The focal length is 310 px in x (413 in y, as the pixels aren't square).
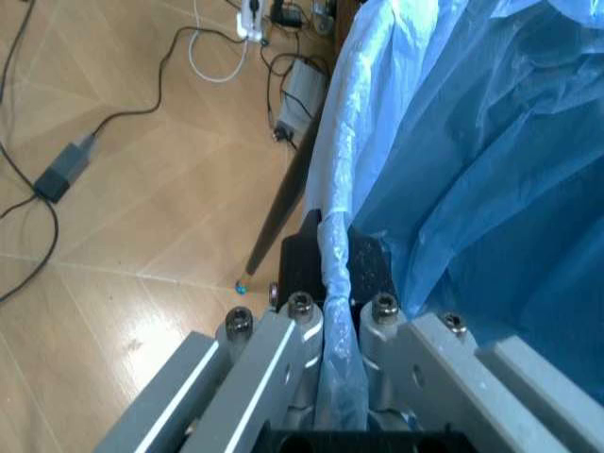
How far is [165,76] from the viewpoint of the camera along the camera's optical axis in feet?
3.317

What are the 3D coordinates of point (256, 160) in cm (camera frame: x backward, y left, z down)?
(-102.8, 15.4, -17.0)

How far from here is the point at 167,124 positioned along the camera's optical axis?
37.84 inches

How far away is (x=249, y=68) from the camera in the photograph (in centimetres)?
114.1

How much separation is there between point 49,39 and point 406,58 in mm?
1191

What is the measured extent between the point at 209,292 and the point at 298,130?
0.515 metres

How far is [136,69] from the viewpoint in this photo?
0.986 metres

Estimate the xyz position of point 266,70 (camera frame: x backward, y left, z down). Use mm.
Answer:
(-1164, 136, -453)

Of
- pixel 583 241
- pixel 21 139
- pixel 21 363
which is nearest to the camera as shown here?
pixel 583 241

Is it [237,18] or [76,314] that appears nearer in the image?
[76,314]

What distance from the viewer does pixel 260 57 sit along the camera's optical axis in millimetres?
1176

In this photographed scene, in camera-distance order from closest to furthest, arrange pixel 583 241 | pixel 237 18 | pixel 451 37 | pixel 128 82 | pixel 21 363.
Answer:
pixel 451 37 < pixel 583 241 < pixel 21 363 < pixel 128 82 < pixel 237 18

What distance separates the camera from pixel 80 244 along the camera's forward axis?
781 millimetres

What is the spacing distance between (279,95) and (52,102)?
27.70 inches

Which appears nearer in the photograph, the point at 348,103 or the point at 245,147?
the point at 348,103

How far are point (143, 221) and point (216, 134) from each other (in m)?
0.314

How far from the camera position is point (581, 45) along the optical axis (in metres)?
0.161

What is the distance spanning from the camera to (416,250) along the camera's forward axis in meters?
0.248

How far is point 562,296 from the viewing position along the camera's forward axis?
0.194m

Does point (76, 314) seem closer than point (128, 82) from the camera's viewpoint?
Yes

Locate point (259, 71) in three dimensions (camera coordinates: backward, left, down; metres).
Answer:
(-1.152, 0.163, -0.445)

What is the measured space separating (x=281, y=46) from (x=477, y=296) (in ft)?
3.860

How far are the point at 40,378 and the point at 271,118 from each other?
845mm
